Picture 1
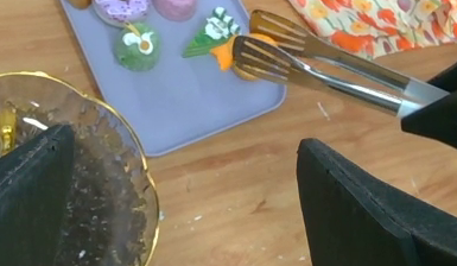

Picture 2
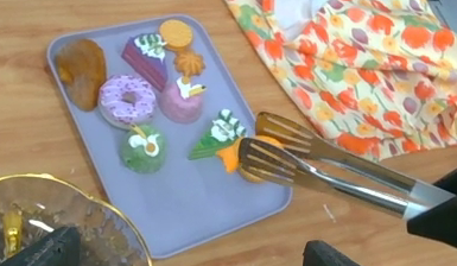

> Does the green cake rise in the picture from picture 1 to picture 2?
no
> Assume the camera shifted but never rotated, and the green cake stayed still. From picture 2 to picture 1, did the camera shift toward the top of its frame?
no
